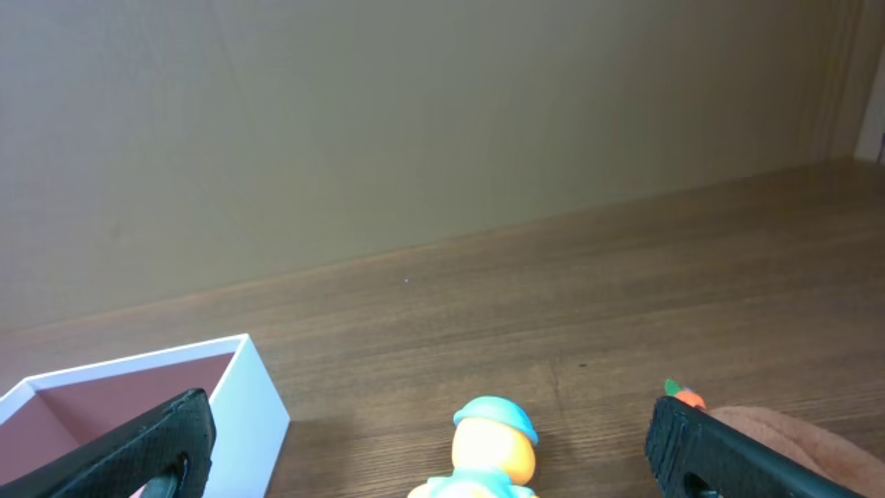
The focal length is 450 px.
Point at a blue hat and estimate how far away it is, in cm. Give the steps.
Position in the image: (495, 408)
Endpoints: (463, 407), (532, 425)
Apparent size = sqrt((532 - 463)^2 + (425 - 407)^2) = 71 px
Real size ≈ 4.4 cm
Depth = focal length * real size / apparent size = 450 * 4.4 / 71 = 27.9 cm
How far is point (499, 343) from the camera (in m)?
0.408
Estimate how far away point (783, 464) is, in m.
0.065
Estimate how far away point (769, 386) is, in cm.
30.5
